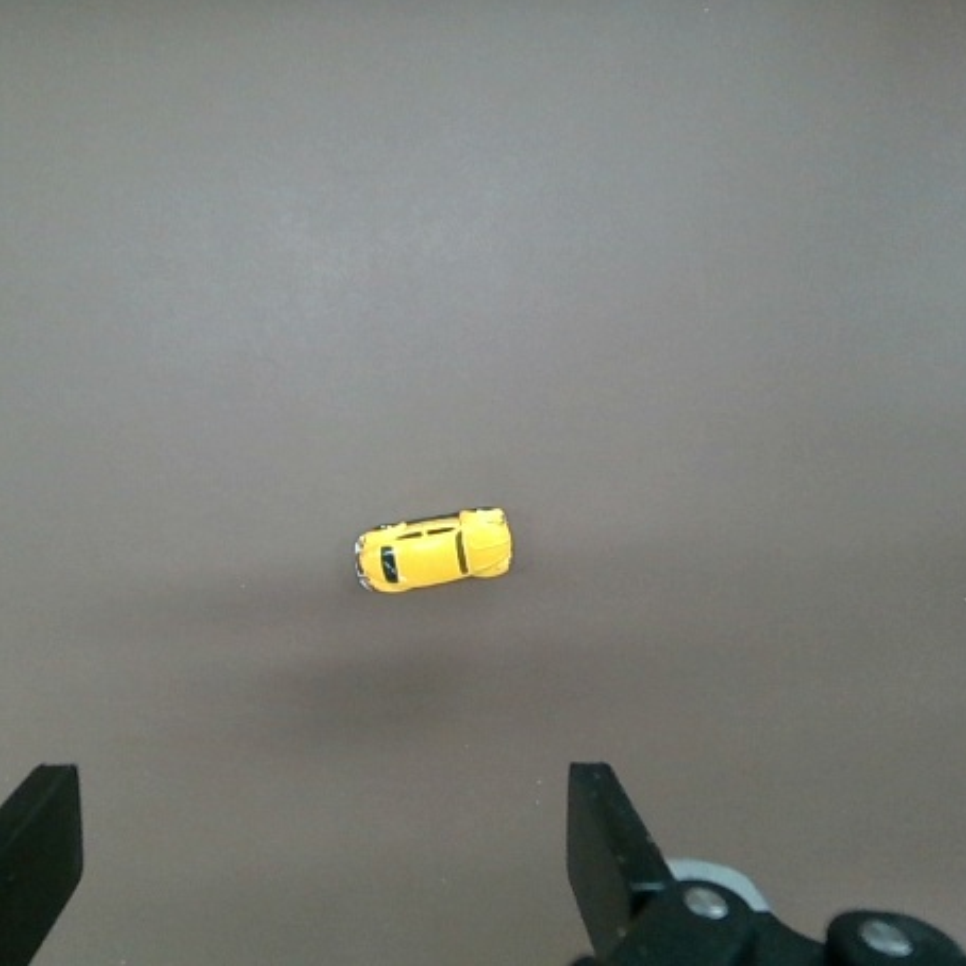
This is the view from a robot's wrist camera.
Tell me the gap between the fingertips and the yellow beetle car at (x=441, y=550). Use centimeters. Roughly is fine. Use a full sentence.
The yellow beetle car at (x=441, y=550) lies roughly 40 cm from the fingertips.
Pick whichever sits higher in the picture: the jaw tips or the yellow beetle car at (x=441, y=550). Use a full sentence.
In the picture, the yellow beetle car at (x=441, y=550) appears higher than the jaw tips.
